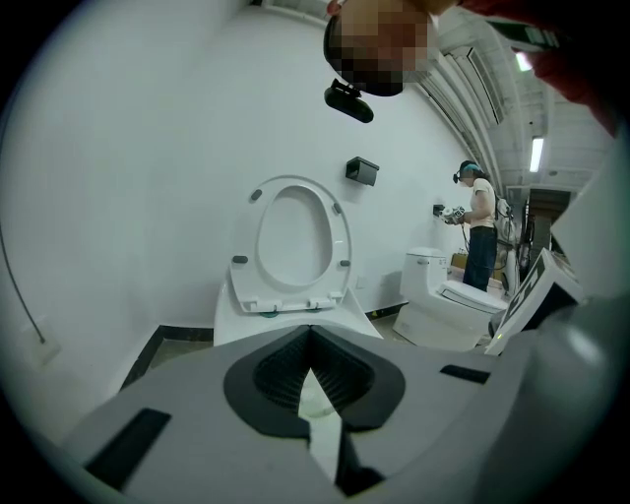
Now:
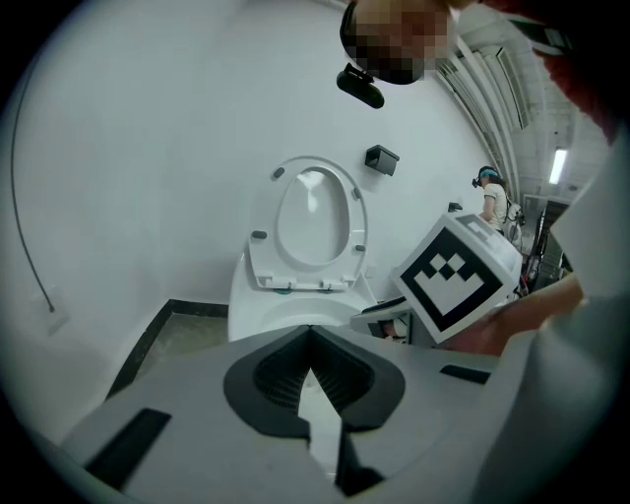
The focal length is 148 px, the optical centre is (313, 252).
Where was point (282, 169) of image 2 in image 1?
[259, 191]
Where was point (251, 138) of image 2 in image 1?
[230, 159]
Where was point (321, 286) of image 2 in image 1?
[308, 306]
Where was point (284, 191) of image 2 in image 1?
[263, 213]
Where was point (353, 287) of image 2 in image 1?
[342, 304]
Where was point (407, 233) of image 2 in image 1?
[393, 240]
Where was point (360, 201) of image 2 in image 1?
[341, 216]
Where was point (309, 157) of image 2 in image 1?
[286, 176]
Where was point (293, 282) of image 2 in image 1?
[279, 304]
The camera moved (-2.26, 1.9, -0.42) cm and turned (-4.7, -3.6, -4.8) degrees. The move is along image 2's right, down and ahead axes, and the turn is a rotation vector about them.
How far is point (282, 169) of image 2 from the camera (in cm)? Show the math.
Match in image 1: (259, 191)
Lens distortion: too large to triangulate
Depth ≈ 36.0 cm
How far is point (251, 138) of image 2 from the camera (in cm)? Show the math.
Match in image 1: (230, 159)
Lens distortion: too large to triangulate
Depth ≈ 54.8 cm
